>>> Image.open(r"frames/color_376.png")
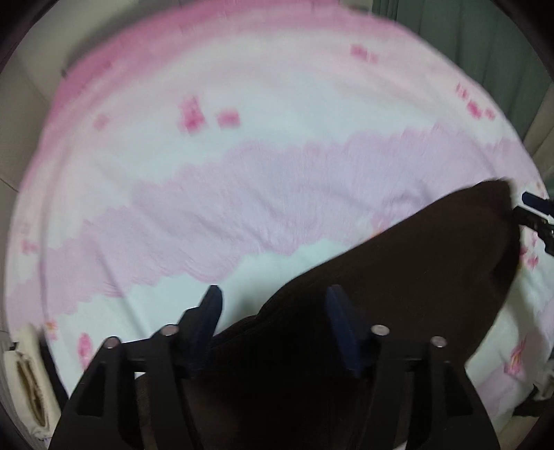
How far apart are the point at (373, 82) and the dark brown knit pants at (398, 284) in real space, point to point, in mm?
334 millimetres
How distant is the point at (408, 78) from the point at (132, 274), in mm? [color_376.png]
572 millimetres
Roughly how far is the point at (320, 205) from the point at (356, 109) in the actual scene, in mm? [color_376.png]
169 millimetres
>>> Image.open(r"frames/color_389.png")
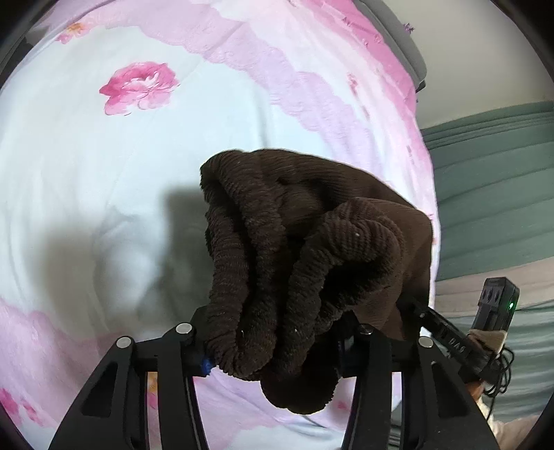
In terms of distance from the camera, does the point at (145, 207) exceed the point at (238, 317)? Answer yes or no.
Yes
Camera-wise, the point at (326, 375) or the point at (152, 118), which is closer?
The point at (326, 375)
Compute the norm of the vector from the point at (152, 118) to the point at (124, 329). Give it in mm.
159 millimetres
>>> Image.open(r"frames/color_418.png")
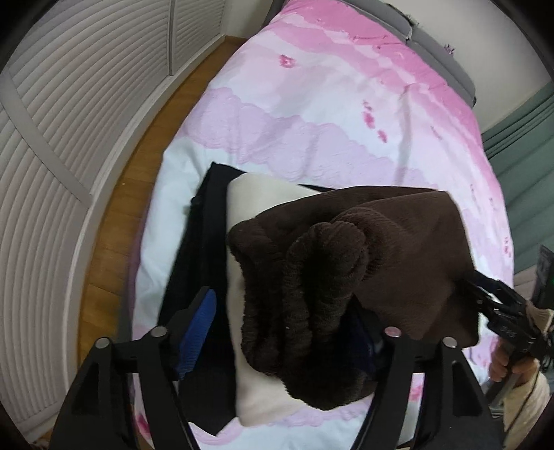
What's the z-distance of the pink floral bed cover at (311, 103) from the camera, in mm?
364 millimetres
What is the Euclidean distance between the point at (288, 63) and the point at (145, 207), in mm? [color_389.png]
276 millimetres
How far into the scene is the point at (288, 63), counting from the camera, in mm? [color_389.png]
234 millimetres
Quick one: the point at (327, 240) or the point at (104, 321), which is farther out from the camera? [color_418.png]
The point at (104, 321)
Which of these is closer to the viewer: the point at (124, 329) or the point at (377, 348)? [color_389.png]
The point at (377, 348)
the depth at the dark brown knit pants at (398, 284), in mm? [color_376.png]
153 millimetres
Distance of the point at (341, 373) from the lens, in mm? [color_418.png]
83 millimetres
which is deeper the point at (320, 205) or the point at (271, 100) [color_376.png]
The point at (271, 100)
